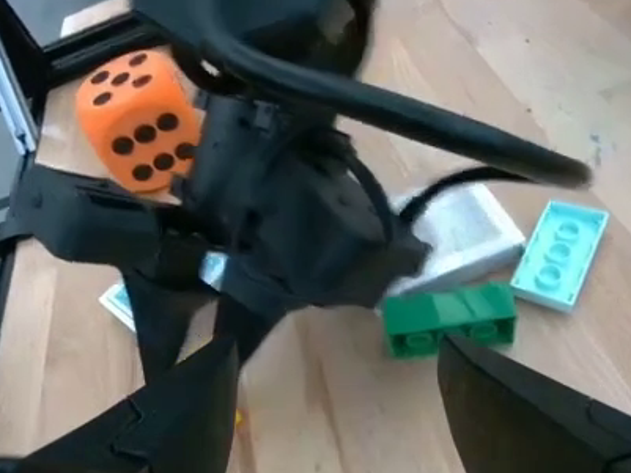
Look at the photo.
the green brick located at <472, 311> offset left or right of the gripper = 8 centimeters right
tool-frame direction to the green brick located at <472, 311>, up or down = down
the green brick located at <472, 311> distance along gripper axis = 13 centimeters
